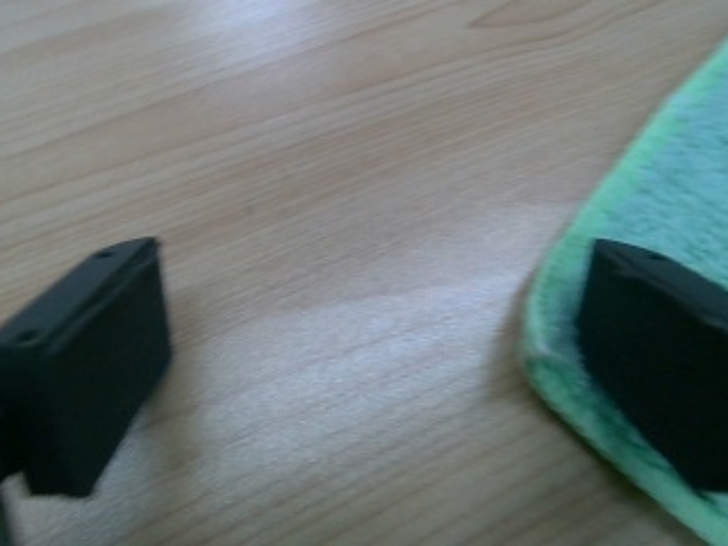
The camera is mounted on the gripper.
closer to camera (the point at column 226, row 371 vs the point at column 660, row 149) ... the point at column 226, row 371
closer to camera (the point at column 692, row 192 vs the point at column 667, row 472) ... the point at column 667, row 472
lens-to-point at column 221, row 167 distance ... 12 cm
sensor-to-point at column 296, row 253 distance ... 11 cm
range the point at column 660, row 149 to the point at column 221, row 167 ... 11 cm
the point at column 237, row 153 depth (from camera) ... 12 cm
